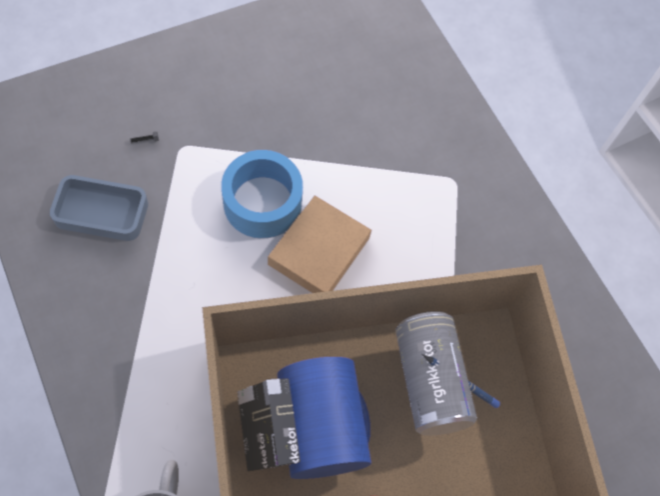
Is the box at (x=319, y=246) in excess of 0.4 m from the lens?
Options: No | Yes
Yes

From the can at (x=439, y=382), how far is the box at (x=319, y=246)?
Options: 0.48 m | 0.95 m | 0.24 m
0.24 m

depth from camera for the spot at pixel (x=319, y=486)
Options: 1.55 m | 0.88 m
0.88 m

The spot at pixel (x=251, y=371) and the spot at pixel (x=50, y=48): distance?
Options: 3.34 m | 1.53 m | 0.70 m | 0.32 m
1.53 m

depth of the can at (x=439, y=382)
Options: 0.24 m | 0.44 m | 0.82 m
0.82 m

In this picture, how far from the camera is the spot at pixel (x=318, y=371)?
Options: 0.83 m | 0.55 m | 1.25 m | 1.88 m
0.83 m

